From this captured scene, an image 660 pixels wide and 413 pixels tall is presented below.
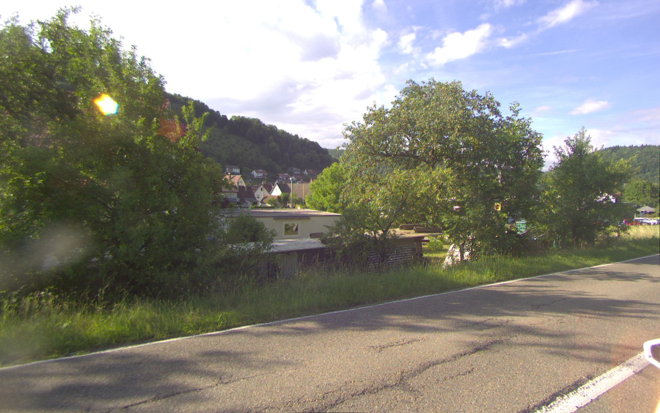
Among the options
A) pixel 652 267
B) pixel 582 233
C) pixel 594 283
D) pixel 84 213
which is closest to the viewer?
pixel 84 213

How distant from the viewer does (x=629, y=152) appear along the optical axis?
14.8 meters

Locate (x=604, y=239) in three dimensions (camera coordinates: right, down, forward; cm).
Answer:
(1287, 136, 1600)

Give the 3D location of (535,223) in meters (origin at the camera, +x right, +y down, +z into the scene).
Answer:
(9.16, 0.62, 15.28)

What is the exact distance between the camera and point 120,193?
17.7ft

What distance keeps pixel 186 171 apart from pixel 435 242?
61.4 feet

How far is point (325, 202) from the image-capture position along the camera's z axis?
1632 inches

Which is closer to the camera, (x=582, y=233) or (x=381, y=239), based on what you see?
(x=381, y=239)

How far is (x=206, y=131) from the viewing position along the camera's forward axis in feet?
24.8

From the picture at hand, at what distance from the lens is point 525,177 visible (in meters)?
11.2

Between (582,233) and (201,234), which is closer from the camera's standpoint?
(201,234)

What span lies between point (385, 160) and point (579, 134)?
10.3 meters

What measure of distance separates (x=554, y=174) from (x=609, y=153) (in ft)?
9.21

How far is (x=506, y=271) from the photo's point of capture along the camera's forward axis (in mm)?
7957

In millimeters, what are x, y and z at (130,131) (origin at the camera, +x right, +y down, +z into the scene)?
(-3226, -1183, 5412)

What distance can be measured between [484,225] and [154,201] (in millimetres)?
10029

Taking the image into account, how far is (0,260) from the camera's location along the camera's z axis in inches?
200

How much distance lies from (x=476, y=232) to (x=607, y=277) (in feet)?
12.9

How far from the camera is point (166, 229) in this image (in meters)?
5.69

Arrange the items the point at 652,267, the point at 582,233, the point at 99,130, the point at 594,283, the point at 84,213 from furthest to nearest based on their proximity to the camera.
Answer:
1. the point at 582,233
2. the point at 652,267
3. the point at 594,283
4. the point at 99,130
5. the point at 84,213

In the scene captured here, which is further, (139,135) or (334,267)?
(334,267)

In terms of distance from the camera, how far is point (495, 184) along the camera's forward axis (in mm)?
12462

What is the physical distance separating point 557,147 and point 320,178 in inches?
1337
